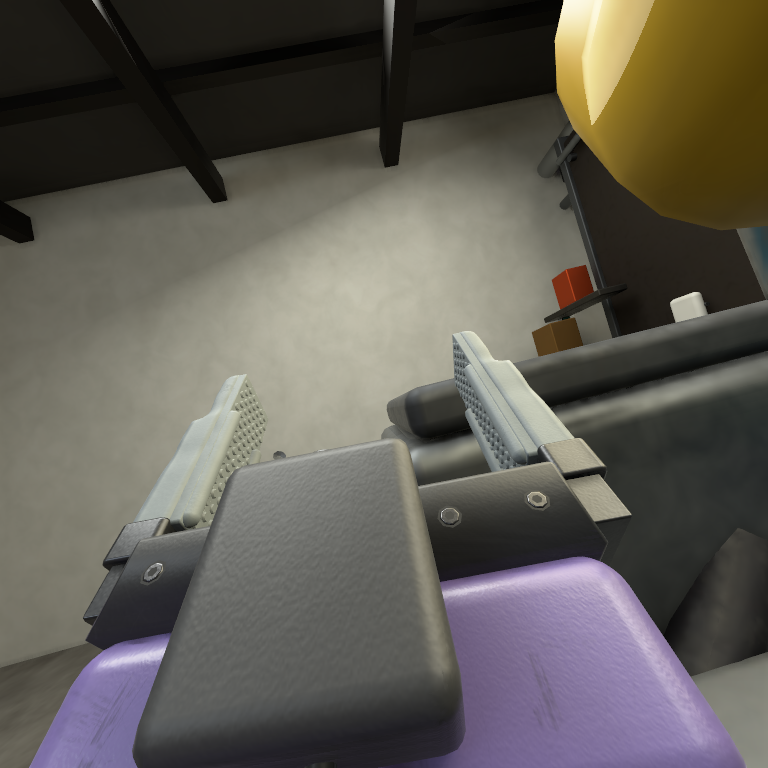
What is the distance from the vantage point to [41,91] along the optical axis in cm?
229.7

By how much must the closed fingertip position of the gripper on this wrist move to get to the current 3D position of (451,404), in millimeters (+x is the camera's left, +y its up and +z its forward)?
(-87, -25, 197)

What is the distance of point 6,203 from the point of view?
3.074 m

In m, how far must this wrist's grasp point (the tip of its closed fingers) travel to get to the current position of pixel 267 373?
3.082

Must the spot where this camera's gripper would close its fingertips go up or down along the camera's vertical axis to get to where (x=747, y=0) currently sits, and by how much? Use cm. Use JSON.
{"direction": "up", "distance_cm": 14.3}

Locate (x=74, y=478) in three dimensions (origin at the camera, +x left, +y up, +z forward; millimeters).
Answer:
(2732, -834, 2902)

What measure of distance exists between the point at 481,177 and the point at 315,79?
1.704 m

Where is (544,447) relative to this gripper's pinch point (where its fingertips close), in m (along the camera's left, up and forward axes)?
(-0.056, -0.019, -0.071)

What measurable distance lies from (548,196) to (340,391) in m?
2.851

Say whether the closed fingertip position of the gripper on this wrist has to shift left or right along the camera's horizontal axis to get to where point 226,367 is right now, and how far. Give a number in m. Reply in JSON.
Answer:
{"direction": "left", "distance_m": 1.441}

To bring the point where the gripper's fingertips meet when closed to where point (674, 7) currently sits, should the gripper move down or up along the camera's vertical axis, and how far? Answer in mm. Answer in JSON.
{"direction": "up", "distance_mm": 161}

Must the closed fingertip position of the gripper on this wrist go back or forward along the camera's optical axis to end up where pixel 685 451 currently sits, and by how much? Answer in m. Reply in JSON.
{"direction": "forward", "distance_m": 0.173}

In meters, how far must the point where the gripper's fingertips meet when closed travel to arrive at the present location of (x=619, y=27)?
0.229

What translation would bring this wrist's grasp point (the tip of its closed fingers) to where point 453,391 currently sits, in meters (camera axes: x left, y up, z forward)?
(-0.089, -0.011, 0.200)

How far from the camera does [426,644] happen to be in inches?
1.26

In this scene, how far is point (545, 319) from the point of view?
306.6 centimetres

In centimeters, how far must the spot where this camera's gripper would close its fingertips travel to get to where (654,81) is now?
21.4

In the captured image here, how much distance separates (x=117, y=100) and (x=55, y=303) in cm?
181.9

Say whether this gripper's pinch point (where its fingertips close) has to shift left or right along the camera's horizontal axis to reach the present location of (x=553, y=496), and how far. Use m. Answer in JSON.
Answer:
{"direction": "right", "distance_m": 0.048}

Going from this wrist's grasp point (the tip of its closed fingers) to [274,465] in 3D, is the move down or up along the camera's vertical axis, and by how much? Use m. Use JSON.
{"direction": "down", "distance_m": 0.016}
